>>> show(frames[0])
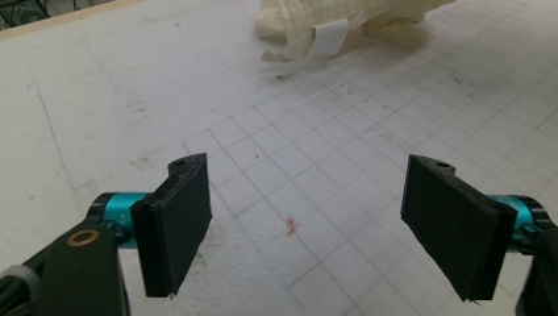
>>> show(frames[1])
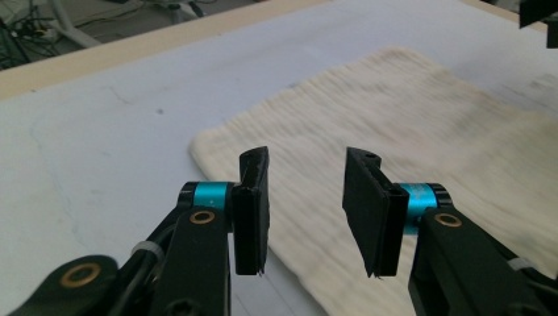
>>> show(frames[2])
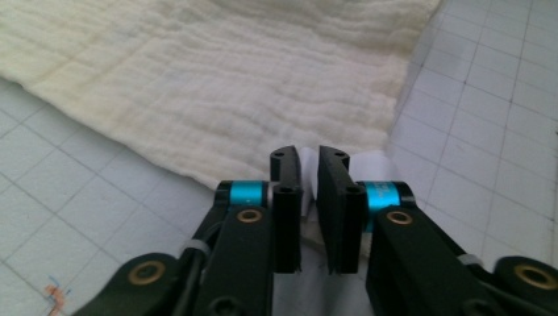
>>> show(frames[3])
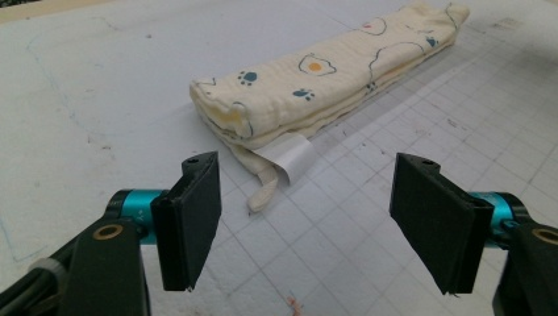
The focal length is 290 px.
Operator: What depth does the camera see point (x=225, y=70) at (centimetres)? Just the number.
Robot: 24.9
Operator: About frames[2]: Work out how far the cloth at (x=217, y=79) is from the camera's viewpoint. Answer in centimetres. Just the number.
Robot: 14.4
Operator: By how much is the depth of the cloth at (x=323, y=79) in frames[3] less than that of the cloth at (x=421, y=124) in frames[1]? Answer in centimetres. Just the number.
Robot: 5.7
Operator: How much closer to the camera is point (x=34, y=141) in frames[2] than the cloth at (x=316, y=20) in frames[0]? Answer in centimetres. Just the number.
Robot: 11.4
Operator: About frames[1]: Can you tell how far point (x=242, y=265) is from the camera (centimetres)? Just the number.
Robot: 7.8
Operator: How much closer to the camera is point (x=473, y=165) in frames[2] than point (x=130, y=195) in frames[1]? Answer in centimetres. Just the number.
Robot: 7.1
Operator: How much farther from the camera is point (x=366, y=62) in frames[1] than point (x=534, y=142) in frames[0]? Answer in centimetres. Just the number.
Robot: 14.4
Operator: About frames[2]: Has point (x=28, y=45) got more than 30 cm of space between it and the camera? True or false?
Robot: false
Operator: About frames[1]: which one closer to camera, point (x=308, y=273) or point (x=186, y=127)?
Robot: point (x=308, y=273)
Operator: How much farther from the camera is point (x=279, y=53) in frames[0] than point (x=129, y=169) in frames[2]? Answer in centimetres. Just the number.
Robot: 15.1
